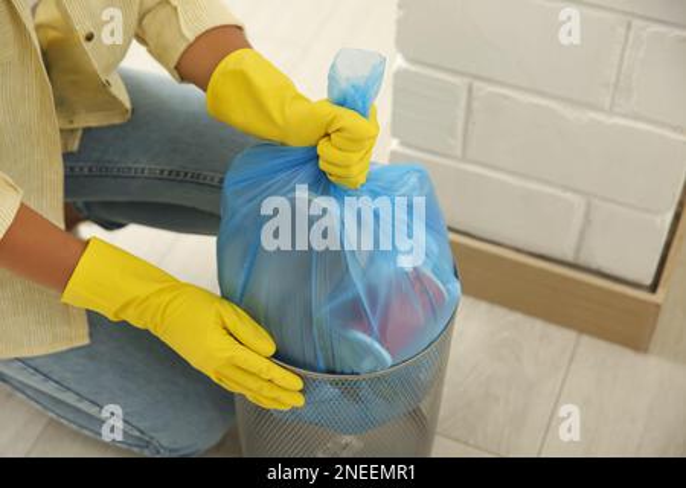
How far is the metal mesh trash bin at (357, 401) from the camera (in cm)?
121.0
